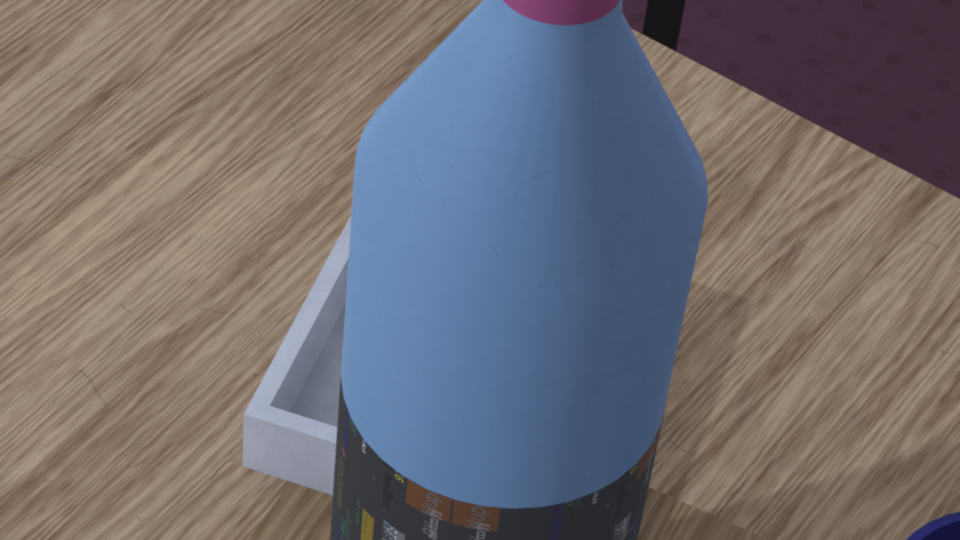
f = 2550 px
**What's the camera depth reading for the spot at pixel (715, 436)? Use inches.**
34.8 inches.

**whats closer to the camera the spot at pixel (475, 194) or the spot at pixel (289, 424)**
The spot at pixel (475, 194).

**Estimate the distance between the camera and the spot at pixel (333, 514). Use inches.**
28.4 inches.

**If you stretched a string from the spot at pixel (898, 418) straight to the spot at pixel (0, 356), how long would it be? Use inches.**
12.4 inches.

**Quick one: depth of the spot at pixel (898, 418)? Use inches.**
35.3 inches.

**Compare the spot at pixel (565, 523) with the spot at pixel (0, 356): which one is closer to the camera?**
The spot at pixel (565, 523).

